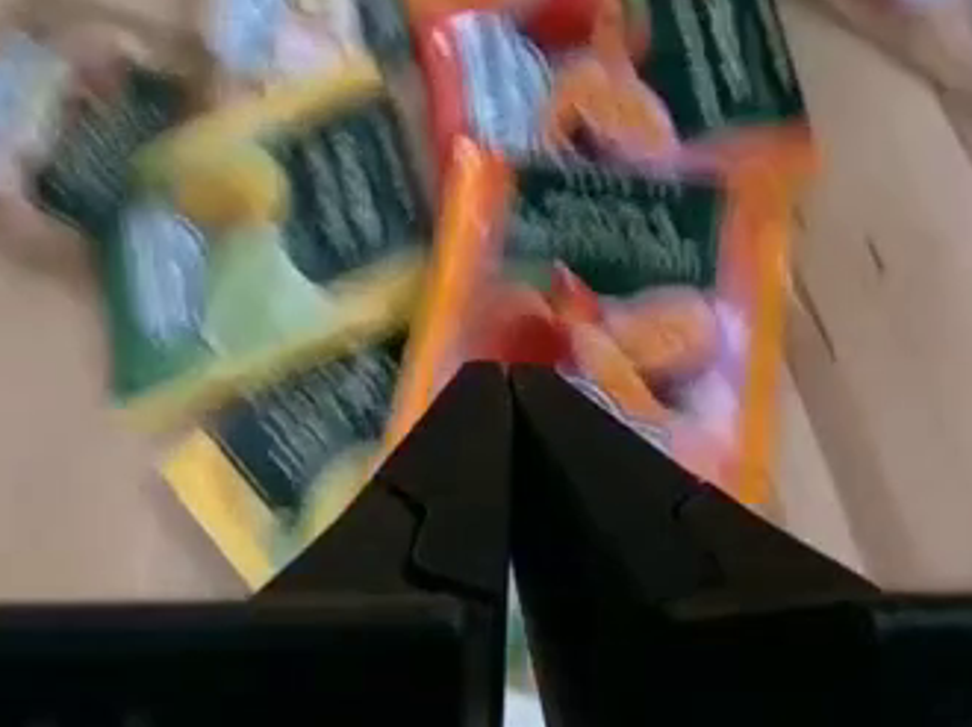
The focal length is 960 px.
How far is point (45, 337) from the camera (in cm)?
21.5
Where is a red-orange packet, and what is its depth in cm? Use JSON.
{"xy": [608, 275], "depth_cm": 18.1}
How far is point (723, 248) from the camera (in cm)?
17.9
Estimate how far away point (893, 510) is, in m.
0.155
